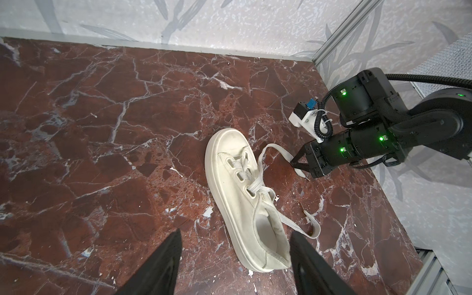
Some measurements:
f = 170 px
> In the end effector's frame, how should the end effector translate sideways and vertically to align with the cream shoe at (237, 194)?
Move the gripper 0.7 cm right and 10.3 cm down.
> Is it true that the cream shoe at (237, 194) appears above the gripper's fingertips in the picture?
Yes.
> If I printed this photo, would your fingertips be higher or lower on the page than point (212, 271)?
The fingertips are higher in the photo.
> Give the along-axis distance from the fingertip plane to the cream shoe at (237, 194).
The cream shoe at (237, 194) is 15.2 cm ahead.
